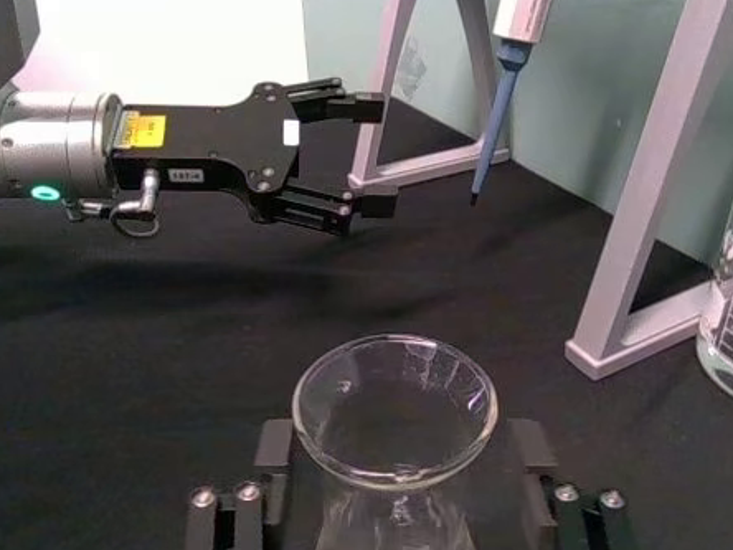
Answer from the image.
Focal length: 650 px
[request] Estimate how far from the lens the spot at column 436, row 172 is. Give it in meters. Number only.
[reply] 0.606
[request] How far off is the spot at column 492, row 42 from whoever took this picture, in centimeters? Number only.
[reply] 60.9
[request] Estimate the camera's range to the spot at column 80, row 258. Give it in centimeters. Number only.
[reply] 49.7
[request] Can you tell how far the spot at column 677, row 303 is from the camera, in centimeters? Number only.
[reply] 40.0
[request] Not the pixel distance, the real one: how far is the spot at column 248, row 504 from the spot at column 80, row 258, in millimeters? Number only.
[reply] 413
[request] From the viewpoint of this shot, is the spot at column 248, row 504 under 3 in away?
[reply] No
